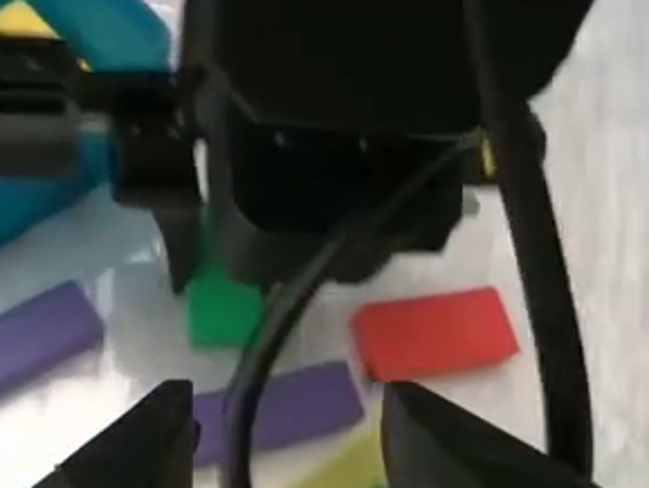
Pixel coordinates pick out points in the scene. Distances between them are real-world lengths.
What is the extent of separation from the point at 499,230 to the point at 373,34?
253 mm

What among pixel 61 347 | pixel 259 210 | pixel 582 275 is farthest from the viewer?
pixel 582 275

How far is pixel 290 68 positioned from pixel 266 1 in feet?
0.039

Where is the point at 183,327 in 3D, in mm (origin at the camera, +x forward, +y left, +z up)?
(291, 58, -34)

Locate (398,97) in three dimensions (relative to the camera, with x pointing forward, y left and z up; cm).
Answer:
(12.2, -1.1, 2.3)

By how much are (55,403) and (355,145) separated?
0.543 feet

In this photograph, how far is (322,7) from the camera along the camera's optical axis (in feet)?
0.355

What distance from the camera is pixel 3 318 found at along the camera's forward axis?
25.7cm

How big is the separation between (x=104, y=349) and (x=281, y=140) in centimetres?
15.3

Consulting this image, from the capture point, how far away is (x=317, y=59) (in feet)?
0.375

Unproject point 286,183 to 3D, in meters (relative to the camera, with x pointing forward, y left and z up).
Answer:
(0.159, 0.009, 0.013)

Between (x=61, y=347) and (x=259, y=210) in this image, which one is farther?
(x=61, y=347)

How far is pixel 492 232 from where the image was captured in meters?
0.352

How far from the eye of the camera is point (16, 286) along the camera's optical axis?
28.1 cm

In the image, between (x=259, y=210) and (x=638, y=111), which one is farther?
(x=638, y=111)

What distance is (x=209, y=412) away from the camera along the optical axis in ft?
0.857

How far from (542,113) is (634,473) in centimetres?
18.3

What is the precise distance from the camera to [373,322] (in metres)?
0.295

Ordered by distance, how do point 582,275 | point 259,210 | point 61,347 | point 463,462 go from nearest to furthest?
point 463,462
point 259,210
point 61,347
point 582,275

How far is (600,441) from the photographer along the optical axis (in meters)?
0.315

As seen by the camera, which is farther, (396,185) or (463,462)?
(396,185)

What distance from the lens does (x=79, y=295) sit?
270mm
